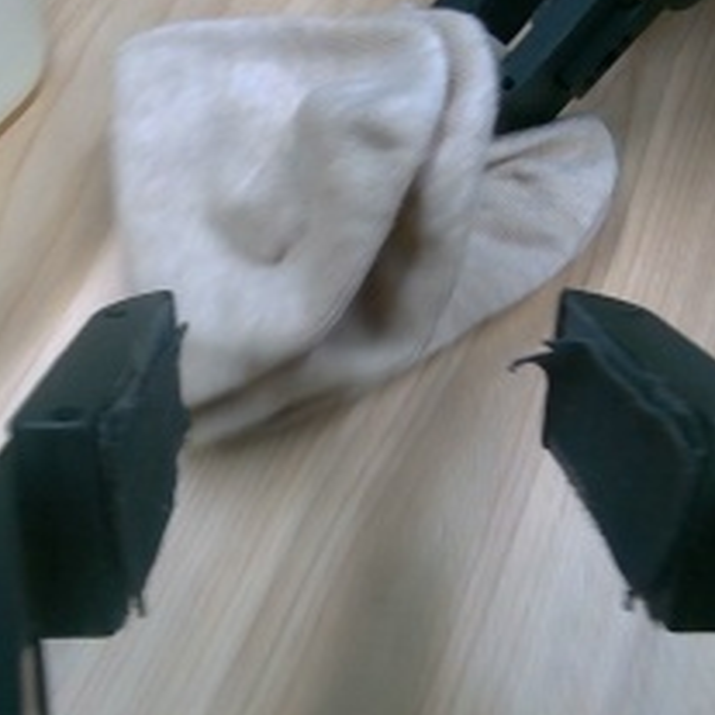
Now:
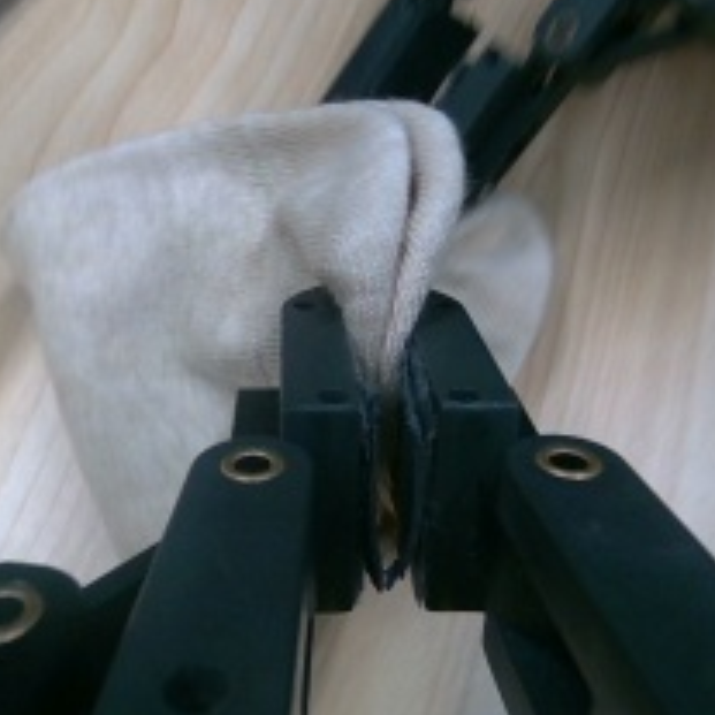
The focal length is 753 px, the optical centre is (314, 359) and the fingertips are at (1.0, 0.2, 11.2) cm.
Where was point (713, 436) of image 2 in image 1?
out of view
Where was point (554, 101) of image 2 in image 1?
[647, 17]
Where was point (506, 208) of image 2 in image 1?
[581, 125]
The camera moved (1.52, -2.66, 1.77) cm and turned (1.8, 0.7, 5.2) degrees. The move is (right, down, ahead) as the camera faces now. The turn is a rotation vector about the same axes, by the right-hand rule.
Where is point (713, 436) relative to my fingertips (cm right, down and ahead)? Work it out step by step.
Match in image 1: out of view, so can't triangulate
Estimated depth ≈ 14.1 cm
Right of the camera = (x − centre x) × depth ÷ focal length = (713 − 314) × 14.1 ÷ 753 = 7.5 cm
Down from the camera = (y − centre y) × depth ÷ focal length = (436 − 359) × 14.1 ÷ 753 = 1.4 cm
From the fingertips = (right, down, depth) − fingertips = (7.5, 1.4, 14.1) − (1.0, 0.2, 11.2) = (6.5, 1.2, 2.9) cm
Between the fingers? no
